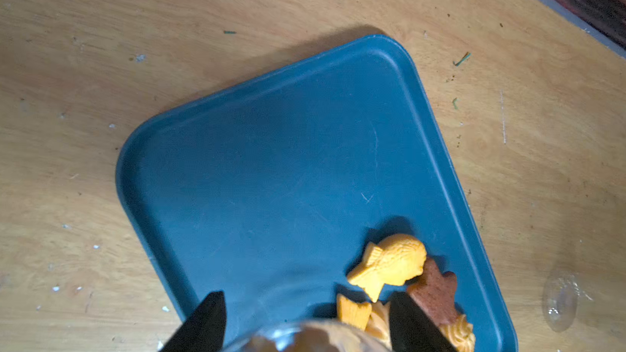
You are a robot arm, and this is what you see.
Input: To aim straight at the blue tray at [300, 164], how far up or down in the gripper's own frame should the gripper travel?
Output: Up by 0.3 cm
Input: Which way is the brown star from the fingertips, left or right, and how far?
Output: Right by 9.8 cm
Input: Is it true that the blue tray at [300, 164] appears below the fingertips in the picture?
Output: No
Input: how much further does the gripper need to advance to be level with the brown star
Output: ~6.9 cm
